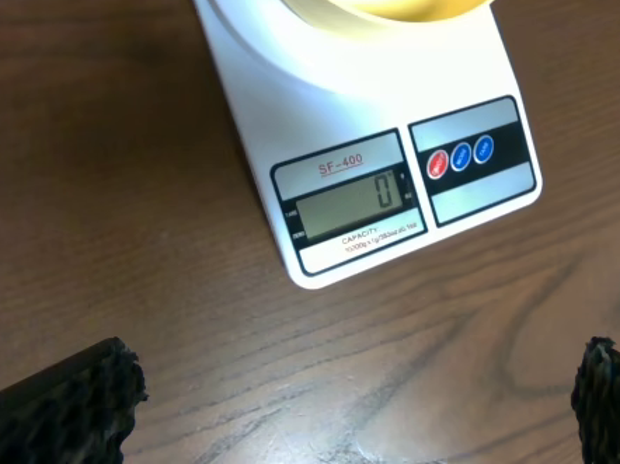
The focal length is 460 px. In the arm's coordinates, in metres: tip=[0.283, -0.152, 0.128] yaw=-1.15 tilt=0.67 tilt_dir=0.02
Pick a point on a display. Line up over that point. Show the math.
Display: at (365, 198)
Spot straight below the gripper: (278, 319)
Offset right in the picture ≈ 0.037 m
Offset up in the picture ≈ 0.059 m
Picture right, in the arm's axes = (cos(yaw), sin(yaw)) = (cos(-1.15), sin(-1.15)) = (0.408, -0.913)
Picture up, in the arm's axes = (-sin(yaw), cos(yaw)) = (0.913, 0.408)
Move = offset right × picture right + offset up × picture up = 0.037 × (0.408, -0.913) + 0.059 × (0.913, 0.408) = (0.069, -0.010) m
Goal = tip + move = (0.283, -0.152) + (0.069, -0.010) = (0.352, -0.162) m
Distance to move = √(0.069² + (-0.010)²) = 0.070 m
Already lined up (within 0.02 m)? 0.070 ≥ 0.02, so no
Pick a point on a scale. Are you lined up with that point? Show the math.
Scale: at (380, 119)
Spot straight below the gripper: (278, 319)
Offset right in the picture ≈ 0.044 m
Offset up in the picture ≈ 0.098 m
Picture right, in the arm's axes = (cos(yaw), sin(yaw)) = (cos(-1.15), sin(-1.15)) = (0.408, -0.913)
Picture up, in the arm's axes = (-sin(yaw), cos(yaw)) = (0.913, 0.408)
Move = offset right × picture right + offset up × picture up = 0.044 × (0.408, -0.913) + 0.098 × (0.913, 0.408) = (0.107, 0.000) m
Goal = tip + move = (0.283, -0.152) + (0.107, 0.000) = (0.390, -0.152) m
Distance to move = √(0.107² + 0.000²) = 0.107 m
Lined up (within 0.02 m)? 0.107 ≥ 0.02, so no
